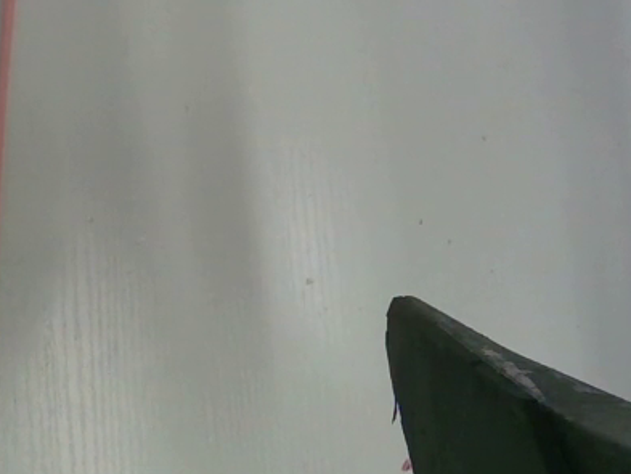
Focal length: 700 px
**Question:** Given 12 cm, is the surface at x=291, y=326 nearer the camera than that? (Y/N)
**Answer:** N

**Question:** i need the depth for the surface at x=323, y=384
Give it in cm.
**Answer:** 31.1 cm

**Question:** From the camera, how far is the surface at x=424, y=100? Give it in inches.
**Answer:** 13.7 in

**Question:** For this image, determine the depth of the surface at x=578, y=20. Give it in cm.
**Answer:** 41.5 cm

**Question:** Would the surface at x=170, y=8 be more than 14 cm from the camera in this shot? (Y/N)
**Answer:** Y

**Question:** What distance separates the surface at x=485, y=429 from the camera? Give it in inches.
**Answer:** 4.1 in

